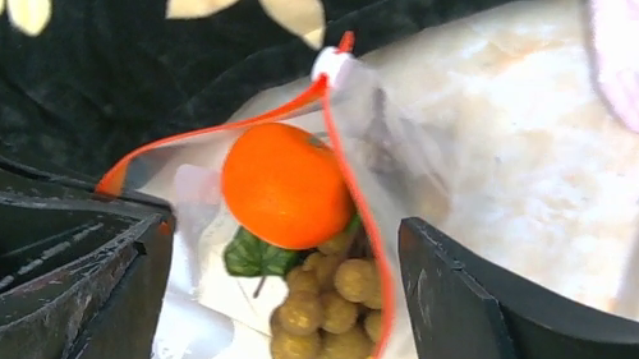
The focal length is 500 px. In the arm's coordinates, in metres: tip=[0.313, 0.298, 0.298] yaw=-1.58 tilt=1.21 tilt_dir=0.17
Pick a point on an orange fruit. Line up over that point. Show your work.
Orange fruit: at (286, 184)
Where the gripper would land: (441, 279)
Gap right in the picture ~ -0.043 m
Gap up in the picture ~ 0.038 m
Picture right, in the arm's axes = (cos(yaw), sin(yaw)) = (cos(-1.58), sin(-1.58)) = (-0.009, -1.000)
Picture up, in the arm's axes = (-sin(yaw), cos(yaw)) = (1.000, -0.009)
Move = gap right * picture right + gap up * picture up = -0.043 * (-0.009, -1.000) + 0.038 * (1.000, -0.009) = (0.038, 0.043) m
Target = tip + move = (0.313, 0.298) + (0.038, 0.043) = (0.351, 0.341) m
Distance to move = sqrt(0.038**2 + 0.043**2) = 0.057 m
Lined up before the move (within 0.02 m)? 0.057 >= 0.02, so no
